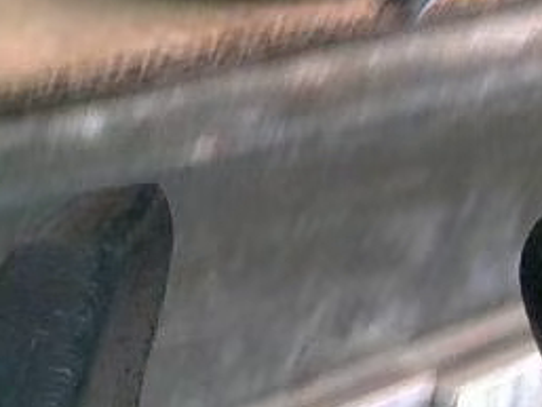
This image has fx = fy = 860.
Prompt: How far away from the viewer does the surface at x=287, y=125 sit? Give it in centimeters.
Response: Roughly 18.0 centimeters from the viewpoint.

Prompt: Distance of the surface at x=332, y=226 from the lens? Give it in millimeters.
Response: 197 millimeters, roughly.

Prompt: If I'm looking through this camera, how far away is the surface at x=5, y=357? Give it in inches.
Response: Estimated at 2.5 inches.

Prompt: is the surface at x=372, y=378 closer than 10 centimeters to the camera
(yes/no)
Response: No.

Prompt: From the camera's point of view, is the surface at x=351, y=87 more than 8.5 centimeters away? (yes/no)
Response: Yes.

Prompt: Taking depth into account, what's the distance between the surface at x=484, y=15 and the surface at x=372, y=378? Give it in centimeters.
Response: Approximately 10.0 centimeters.

